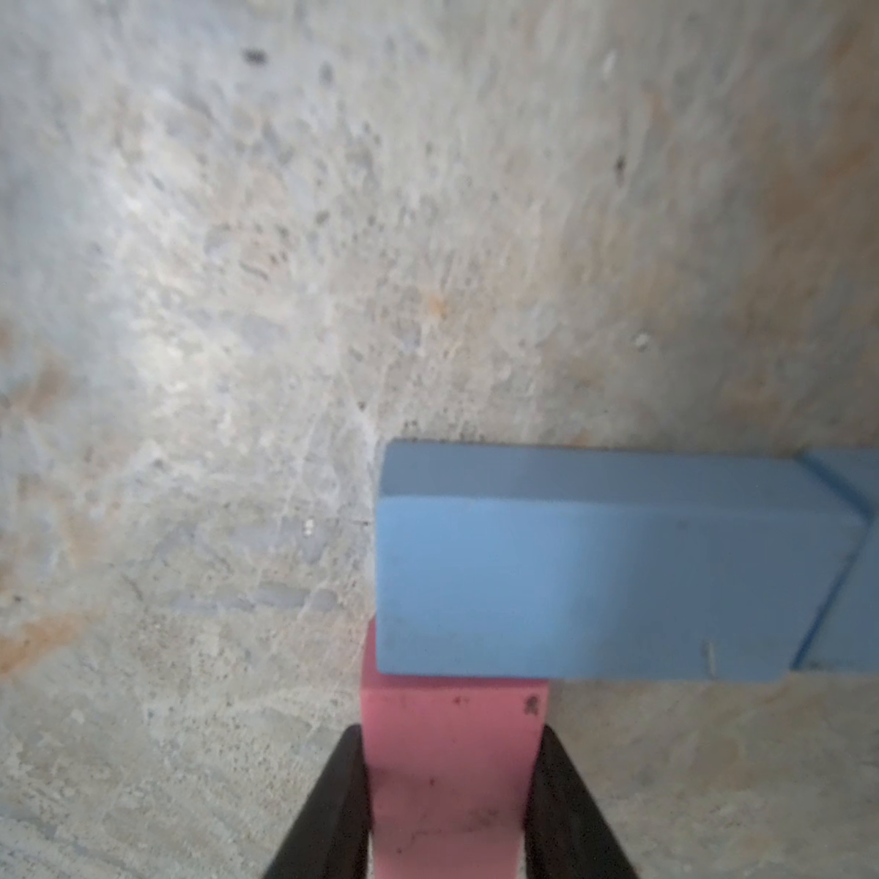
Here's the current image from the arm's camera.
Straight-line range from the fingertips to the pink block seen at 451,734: 2 cm.
